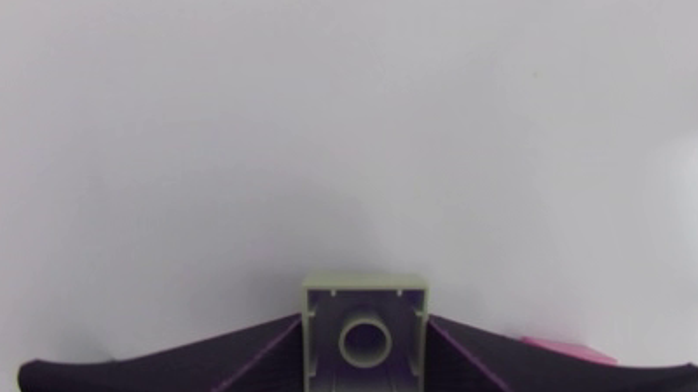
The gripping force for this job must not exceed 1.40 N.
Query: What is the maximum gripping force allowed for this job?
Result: The maximum gripping force allowed is 1.40 N.
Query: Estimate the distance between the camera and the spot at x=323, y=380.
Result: Around 0.094 m.
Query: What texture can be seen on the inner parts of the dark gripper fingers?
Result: Fine parallel ridges
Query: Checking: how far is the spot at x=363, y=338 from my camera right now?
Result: Around 0.095 m.
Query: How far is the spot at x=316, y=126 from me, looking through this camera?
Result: Around 0.123 m.
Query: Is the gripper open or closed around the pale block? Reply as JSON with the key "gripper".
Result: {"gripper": "closed"}
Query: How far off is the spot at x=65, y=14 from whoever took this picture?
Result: Around 0.124 m.
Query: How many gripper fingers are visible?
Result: Two gripper fingers are visible.
